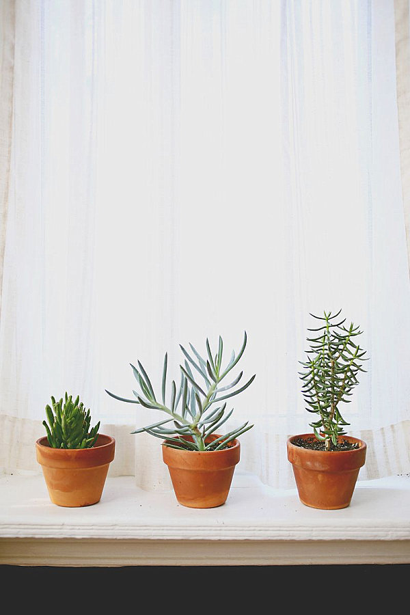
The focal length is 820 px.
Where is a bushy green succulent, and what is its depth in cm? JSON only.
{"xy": [192, 400], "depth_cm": 110.9}
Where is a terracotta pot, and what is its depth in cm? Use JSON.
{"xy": [76, 471], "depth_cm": 107.7}
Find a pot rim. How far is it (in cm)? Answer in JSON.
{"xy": [325, 452], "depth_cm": 106.5}
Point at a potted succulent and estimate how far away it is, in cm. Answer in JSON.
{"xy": [324, 399], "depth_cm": 109.1}
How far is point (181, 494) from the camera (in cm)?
110.0
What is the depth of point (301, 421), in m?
1.196
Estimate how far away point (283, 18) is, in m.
1.183
